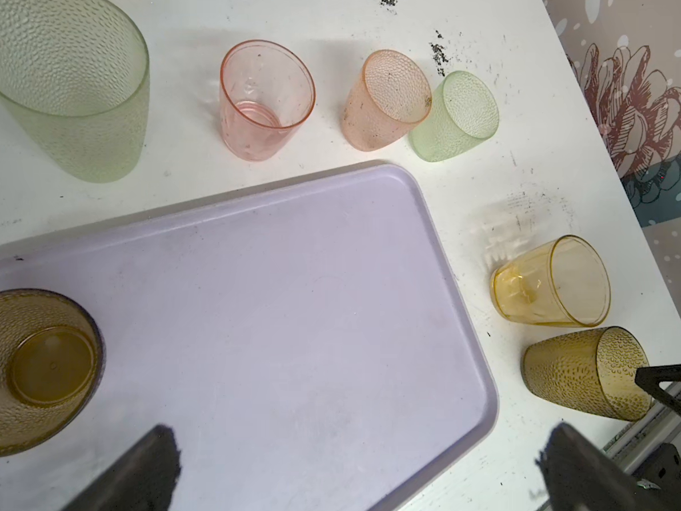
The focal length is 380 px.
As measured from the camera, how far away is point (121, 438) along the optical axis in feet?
0.914

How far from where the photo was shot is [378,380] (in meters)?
0.357

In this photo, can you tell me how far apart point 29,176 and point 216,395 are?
0.668 ft

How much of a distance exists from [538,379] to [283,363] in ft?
0.868

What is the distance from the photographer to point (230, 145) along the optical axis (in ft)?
1.103

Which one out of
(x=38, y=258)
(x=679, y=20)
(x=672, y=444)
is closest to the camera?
(x=38, y=258)

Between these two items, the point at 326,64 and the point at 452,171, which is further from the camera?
the point at 452,171

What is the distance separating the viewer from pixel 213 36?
368mm

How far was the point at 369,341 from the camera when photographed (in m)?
0.362

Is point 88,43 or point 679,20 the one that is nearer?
point 88,43

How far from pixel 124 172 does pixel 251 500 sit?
0.822 feet

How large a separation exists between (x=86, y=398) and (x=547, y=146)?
0.578m

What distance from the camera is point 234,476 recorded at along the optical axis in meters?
0.300

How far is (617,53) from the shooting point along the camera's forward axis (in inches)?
23.21

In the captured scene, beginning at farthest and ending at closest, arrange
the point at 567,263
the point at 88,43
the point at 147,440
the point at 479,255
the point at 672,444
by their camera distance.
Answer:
the point at 672,444
the point at 479,255
the point at 567,263
the point at 88,43
the point at 147,440

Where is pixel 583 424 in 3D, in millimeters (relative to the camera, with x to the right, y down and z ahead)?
(280, 181, 445)

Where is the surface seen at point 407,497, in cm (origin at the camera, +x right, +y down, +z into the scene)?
(5.7, 18.8, 33.6)

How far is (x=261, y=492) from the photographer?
304 mm

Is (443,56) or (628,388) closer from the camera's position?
(628,388)

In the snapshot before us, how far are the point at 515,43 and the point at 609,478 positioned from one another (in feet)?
2.063

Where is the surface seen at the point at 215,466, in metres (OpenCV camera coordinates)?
(-0.089, 0.141, 0.296)

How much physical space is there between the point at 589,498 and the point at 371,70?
34.4cm

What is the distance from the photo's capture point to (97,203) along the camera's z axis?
0.995ft
